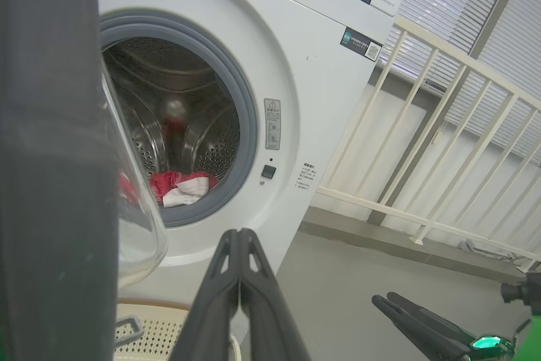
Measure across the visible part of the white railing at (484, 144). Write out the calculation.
Real span ~ 81.5 cm
Edge pixels: (440, 230), (515, 86)
Apparent span = sqrt((515 - 440)**2 + (230 - 86)**2) = 162 px
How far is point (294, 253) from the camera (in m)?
1.130
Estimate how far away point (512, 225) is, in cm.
160.0
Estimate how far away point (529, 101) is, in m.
1.238
